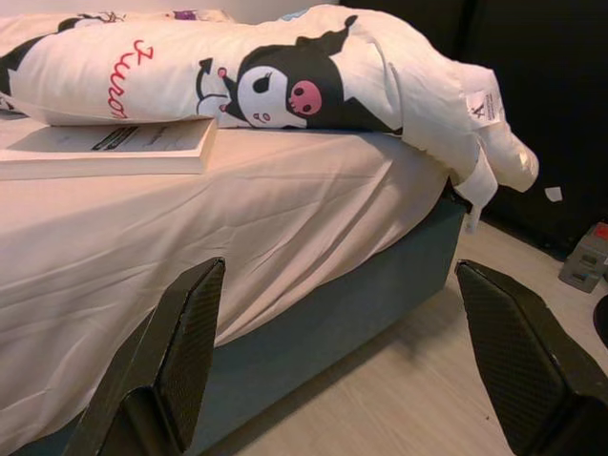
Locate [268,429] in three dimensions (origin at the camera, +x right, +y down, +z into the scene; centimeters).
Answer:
(-6.0, 34.6, 66.2)

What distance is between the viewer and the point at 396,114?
0.443 meters

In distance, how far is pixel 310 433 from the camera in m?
0.660

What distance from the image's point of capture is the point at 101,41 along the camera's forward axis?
1.617ft

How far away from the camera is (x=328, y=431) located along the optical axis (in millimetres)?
663

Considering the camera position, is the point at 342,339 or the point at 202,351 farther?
the point at 342,339

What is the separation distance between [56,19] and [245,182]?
804mm

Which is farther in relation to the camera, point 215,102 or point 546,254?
point 546,254

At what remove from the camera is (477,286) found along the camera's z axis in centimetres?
10.1

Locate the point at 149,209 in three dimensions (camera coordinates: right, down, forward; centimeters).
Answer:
(-13.2, -1.6, 33.0)

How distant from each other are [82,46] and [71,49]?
0.049ft

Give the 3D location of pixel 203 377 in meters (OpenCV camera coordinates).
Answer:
(-0.023, 0.034, 0.089)

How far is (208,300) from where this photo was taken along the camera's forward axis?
0.095 metres

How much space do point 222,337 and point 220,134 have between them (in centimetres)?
23.4

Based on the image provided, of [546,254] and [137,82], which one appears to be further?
[546,254]

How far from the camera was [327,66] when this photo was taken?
1.429ft

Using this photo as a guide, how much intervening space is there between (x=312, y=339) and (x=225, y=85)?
370 millimetres

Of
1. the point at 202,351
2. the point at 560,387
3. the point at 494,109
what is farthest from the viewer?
the point at 494,109

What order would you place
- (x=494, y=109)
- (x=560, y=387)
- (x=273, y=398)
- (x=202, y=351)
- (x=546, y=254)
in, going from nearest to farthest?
1. (x=560, y=387)
2. (x=202, y=351)
3. (x=494, y=109)
4. (x=273, y=398)
5. (x=546, y=254)

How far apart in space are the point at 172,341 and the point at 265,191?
1.059 feet

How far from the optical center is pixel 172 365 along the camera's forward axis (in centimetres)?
7.1

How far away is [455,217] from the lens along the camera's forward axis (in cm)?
69.6

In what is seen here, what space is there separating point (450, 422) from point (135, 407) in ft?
2.416
